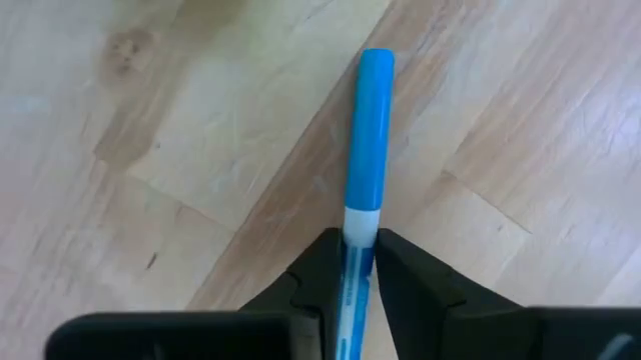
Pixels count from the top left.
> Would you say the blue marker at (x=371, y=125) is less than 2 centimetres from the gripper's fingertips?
no
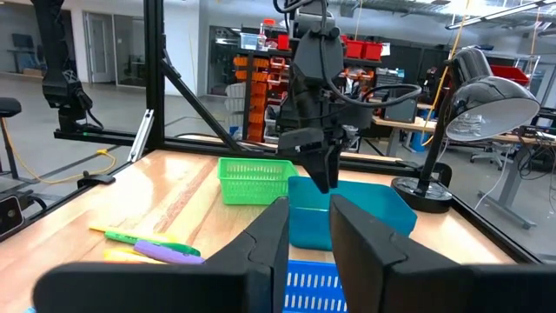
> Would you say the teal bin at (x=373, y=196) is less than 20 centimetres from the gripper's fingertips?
no
